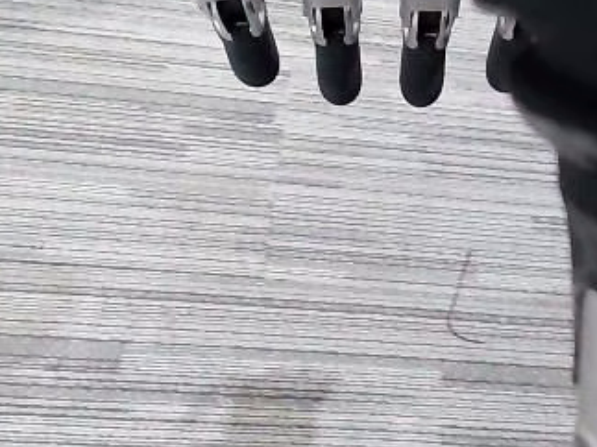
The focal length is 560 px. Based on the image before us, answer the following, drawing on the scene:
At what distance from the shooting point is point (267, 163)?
2.211ft

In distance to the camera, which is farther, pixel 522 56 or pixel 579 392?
pixel 579 392

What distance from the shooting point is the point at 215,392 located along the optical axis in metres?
0.559

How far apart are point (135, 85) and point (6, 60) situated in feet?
0.517

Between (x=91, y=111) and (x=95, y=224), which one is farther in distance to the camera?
(x=91, y=111)

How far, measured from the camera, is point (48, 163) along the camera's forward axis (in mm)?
681

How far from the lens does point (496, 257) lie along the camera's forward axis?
0.605m

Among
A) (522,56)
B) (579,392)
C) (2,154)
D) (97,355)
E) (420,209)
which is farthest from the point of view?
(2,154)

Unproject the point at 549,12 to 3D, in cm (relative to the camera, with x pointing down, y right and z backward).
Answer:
(-2.4, 2.9, -6.0)

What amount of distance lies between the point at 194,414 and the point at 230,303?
111 millimetres

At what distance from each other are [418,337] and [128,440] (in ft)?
0.946

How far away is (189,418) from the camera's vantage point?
0.550 meters

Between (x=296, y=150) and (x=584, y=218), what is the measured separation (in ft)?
2.024

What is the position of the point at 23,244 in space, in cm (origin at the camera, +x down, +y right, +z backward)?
(2.2, -27.7, -63.7)

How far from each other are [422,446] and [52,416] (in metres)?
0.342

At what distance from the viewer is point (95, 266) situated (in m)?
0.623

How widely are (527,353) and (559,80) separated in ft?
1.819

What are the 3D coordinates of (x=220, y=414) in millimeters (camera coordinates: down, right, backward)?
(181, -70, -549)

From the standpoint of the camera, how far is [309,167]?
670 millimetres

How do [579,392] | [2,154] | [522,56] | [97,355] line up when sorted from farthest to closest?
[2,154]
[97,355]
[579,392]
[522,56]

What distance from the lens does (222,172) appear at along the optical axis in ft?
2.195

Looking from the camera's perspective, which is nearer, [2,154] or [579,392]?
[579,392]

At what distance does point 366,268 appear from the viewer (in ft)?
1.993
